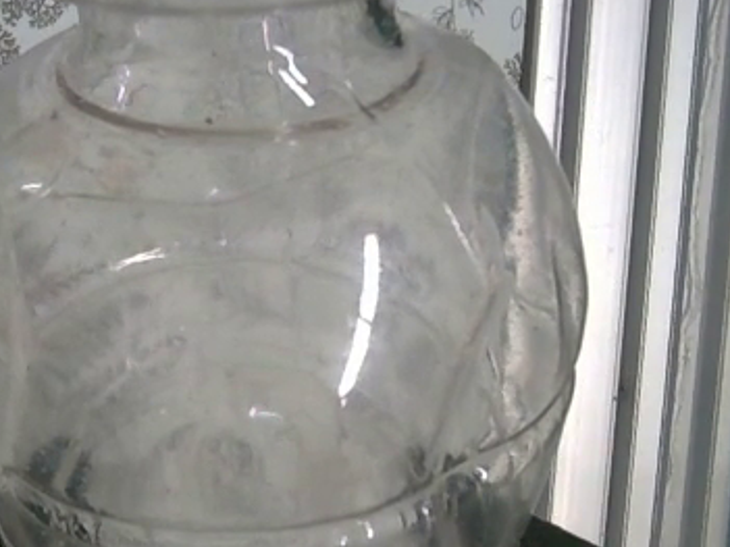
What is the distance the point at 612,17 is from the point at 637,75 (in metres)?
0.022

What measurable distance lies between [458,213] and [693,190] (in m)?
0.086

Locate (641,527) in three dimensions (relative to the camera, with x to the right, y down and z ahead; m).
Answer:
(0.102, 0.095, 0.313)

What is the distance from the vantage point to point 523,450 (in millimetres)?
311

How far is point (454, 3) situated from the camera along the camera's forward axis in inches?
11.80

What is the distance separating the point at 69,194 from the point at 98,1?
0.067 m

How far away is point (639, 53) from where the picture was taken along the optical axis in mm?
315

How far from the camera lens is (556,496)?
12.08 inches

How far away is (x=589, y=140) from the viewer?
311 millimetres

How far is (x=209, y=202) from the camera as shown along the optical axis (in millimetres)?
278

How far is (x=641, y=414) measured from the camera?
12.35 inches

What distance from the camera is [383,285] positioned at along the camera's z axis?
29.2cm

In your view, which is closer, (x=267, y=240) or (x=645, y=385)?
(x=267, y=240)

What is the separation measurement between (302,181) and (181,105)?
0.050m

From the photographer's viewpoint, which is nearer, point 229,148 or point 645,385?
point 229,148

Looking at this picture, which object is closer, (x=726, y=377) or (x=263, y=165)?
(x=263, y=165)

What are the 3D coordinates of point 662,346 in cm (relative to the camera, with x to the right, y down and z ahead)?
(10.8, 2.8, 31.6)
